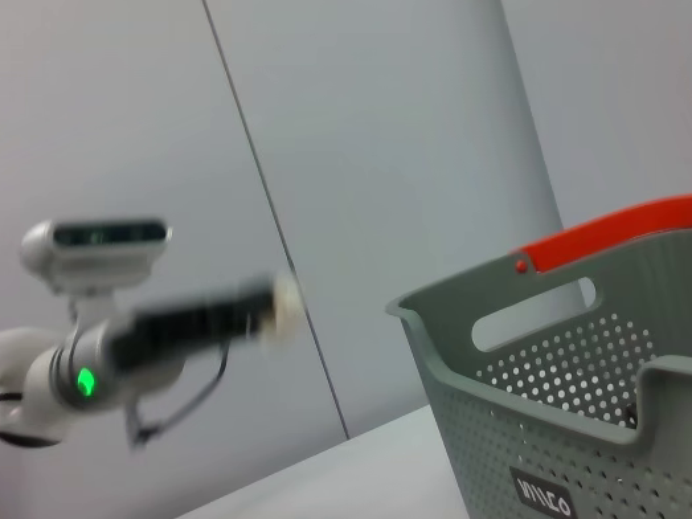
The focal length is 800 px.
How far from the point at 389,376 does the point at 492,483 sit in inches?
18.98

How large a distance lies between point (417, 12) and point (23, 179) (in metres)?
0.477

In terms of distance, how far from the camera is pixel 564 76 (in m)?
0.844

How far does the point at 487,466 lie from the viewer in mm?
478

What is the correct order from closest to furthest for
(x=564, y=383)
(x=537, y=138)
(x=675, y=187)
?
(x=564, y=383), (x=675, y=187), (x=537, y=138)

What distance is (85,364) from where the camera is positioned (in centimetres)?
54.8

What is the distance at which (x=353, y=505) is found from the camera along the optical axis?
0.738m

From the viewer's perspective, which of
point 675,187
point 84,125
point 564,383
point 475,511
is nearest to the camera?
point 475,511

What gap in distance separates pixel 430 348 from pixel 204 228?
45.1 cm

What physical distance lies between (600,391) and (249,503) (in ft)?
1.257

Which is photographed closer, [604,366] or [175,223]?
[604,366]

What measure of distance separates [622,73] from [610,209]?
15.7cm

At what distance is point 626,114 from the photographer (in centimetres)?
76.5

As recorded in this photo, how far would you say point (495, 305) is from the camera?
60.8 centimetres

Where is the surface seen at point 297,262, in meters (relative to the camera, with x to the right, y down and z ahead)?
(-0.056, 0.004, 0.921)

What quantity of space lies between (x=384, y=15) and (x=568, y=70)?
0.226 metres

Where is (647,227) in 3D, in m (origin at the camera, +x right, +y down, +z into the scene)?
(0.236, -0.025, 0.631)

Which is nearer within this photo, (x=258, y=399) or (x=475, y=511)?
(x=475, y=511)

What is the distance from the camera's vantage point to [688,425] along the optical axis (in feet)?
0.963

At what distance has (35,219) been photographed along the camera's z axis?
83.6cm

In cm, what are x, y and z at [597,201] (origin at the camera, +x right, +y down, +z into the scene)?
(27.1, -6.2, 86.6)

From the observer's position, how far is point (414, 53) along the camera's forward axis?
0.942 meters

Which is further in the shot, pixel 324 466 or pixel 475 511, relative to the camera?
pixel 324 466
